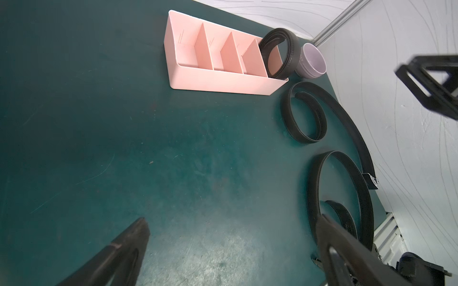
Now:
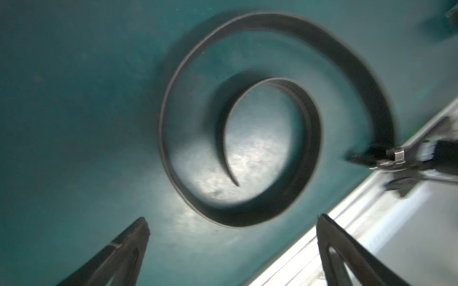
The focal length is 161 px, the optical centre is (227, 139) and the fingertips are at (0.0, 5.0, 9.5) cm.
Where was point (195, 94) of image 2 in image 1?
[223, 189]
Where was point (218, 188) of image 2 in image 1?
[223, 260]
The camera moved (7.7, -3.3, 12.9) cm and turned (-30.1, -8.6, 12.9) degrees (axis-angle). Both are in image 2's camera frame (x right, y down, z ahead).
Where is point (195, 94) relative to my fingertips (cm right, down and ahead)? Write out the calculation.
Same point in image 1: (223, 189)
Lens distortion: small
Corrected for the turn = (223, 189) rotated by (30.1, 8.6, -12.9) degrees = (249, 100)
Parallax in x = 249 - 195 = 54 px
Pixels from centre = 249 - 227 = 22 px
Depth = (focal length × move right - pixels from centre × move ahead) / parallax = (161 × 7.7 - 22 × 12.9) / 54 = (1239.7 - 283.8) / 54 = 955.9 / 54 = 17.7 cm
Right of the camera ≈ -3.5 cm
Down from the camera ≈ -4.7 cm
Offset = (right, down, depth) - fingertips = (-3.5, -4.7, 17.7) - (0.0, 5.0, 9.5) = (-3.5, -9.7, 8.2) cm
Between the fingers? no
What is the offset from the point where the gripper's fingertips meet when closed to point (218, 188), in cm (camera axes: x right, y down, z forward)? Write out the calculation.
Same point in image 1: (223, 260)
Lens distortion: small
Corrected for the turn = (223, 260) rotated by (30.1, 8.6, -12.9) degrees = (260, 155)
Parallax in x = 260 - 218 = 42 px
Pixels from centre = 260 - 227 = 33 px
Depth = (focal length × move right - pixels from centre × move ahead) / parallax = (161 × 7.7 - 33 × 12.9) / 42 = (1239.7 - 425.7) / 42 = 814 / 42 = 19.4 cm
Right of the camera ≈ -1.0 cm
Down from the camera ≈ 5.5 cm
Offset = (right, down, depth) - fingertips = (-1.0, 5.5, 19.4) - (0.0, 5.0, 9.5) = (-1.0, 0.5, 9.9) cm
Between the fingers? no
